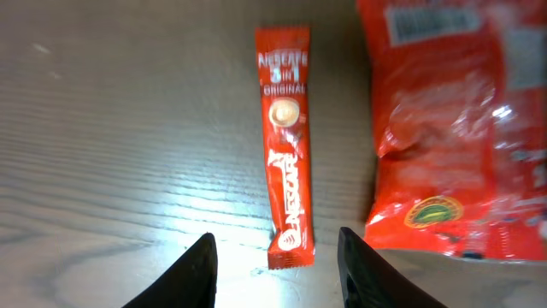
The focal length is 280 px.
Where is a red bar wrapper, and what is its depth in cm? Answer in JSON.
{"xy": [284, 42], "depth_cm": 16.1}
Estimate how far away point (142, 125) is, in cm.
18.3
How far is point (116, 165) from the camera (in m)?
0.188
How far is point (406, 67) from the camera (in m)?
0.144
